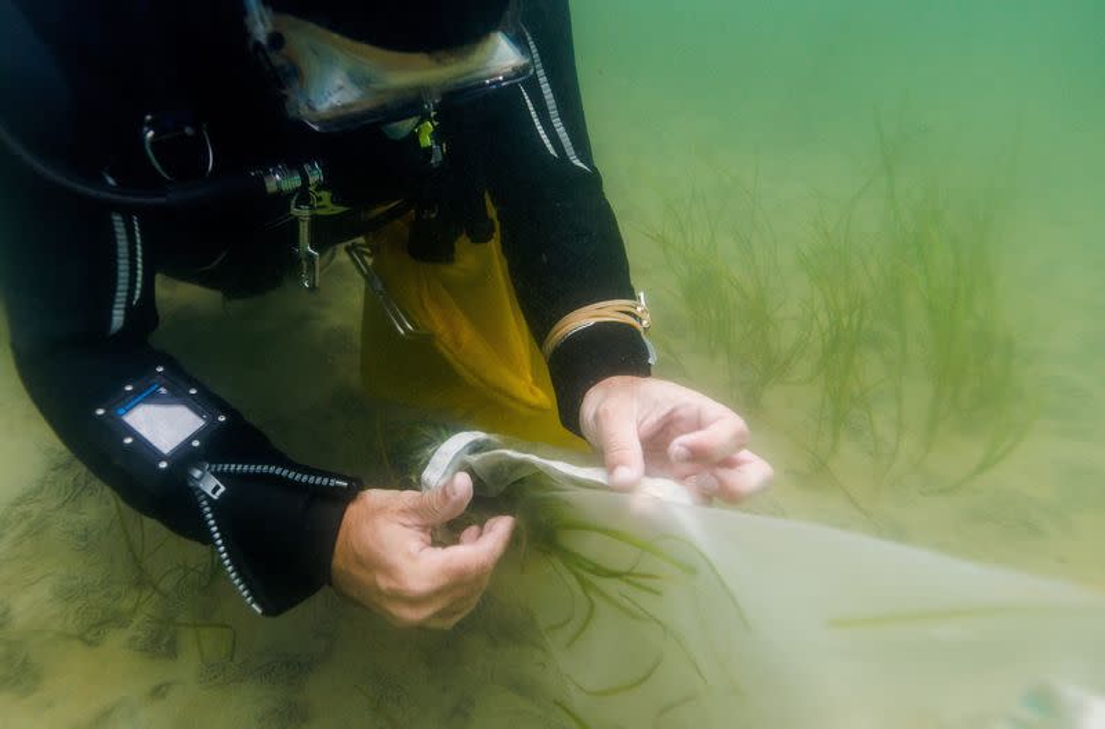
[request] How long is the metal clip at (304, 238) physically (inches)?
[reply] About 3.5 inches.
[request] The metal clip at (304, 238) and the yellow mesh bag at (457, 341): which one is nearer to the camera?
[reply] The metal clip.
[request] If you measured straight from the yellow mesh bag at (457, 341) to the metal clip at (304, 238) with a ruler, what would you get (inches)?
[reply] About 10.2 inches.
